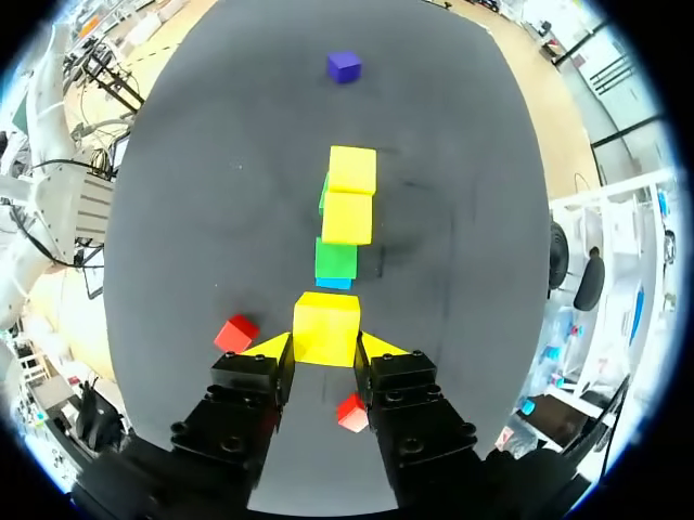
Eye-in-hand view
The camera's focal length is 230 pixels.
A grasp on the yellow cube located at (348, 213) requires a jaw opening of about 2.9 centimetres.
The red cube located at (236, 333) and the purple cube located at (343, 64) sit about 31.2 centimetres from each other.
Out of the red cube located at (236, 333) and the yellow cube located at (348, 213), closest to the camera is the yellow cube.
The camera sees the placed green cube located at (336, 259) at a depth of 16.6 centimetres.
